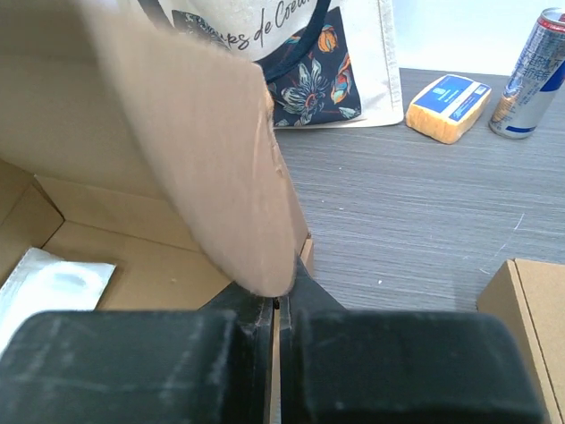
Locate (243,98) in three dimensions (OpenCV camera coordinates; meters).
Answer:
(-0.009, -0.026, 0.082)

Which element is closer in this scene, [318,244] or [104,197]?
[104,197]

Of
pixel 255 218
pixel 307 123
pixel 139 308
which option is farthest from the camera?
pixel 307 123

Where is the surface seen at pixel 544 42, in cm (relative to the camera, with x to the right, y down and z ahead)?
(27.3, -17.6, 36.0)

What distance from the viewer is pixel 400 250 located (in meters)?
0.328

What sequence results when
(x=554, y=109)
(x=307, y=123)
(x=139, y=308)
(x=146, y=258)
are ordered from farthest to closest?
1. (x=554, y=109)
2. (x=307, y=123)
3. (x=146, y=258)
4. (x=139, y=308)

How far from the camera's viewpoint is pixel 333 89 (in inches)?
16.10

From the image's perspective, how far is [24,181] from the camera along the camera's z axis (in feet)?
0.971

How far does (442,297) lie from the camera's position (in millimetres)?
295

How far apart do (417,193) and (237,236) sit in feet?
1.096

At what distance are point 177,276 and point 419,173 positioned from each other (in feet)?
0.934

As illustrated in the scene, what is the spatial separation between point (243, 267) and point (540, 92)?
451 millimetres

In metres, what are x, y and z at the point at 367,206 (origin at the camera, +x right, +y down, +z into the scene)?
(0.090, -0.006, 0.368)

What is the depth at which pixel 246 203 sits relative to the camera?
8.3 centimetres

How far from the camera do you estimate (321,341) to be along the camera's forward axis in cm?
3.3

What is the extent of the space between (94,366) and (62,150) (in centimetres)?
25.1

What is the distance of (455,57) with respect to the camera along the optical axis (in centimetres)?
57.2

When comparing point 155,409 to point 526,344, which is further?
point 526,344

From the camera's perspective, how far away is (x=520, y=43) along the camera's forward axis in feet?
1.765

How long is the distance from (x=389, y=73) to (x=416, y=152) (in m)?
0.101

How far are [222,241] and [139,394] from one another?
5.4cm

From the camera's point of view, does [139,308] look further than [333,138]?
No

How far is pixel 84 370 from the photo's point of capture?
0.031 meters
